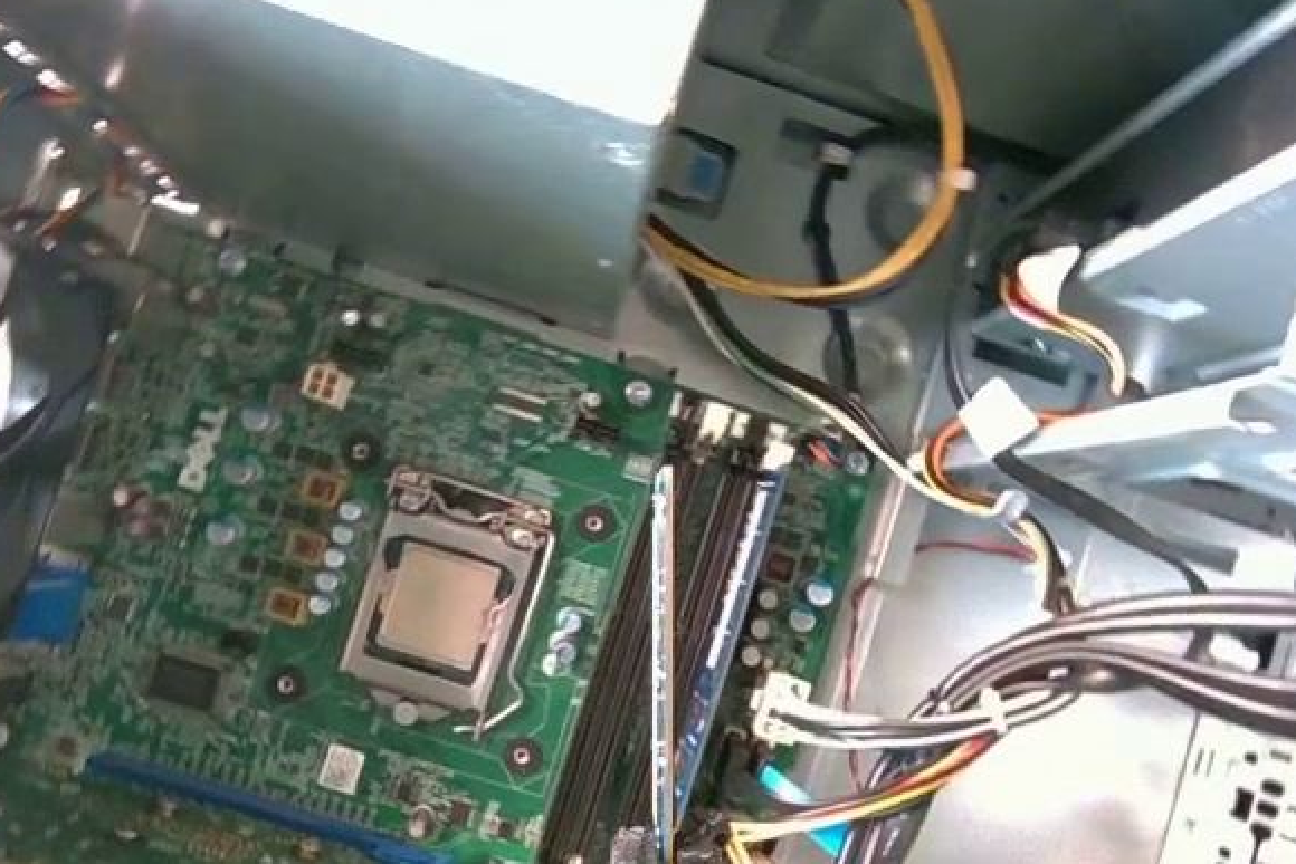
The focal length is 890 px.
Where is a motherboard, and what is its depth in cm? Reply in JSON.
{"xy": [325, 664], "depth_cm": 27.1}
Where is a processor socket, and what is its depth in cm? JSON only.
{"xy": [452, 581], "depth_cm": 26.8}
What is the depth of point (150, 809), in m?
0.24
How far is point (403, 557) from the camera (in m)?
0.27
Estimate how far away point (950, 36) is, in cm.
23.9
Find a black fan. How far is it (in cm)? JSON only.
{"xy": [1, 329], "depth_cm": 19.2}
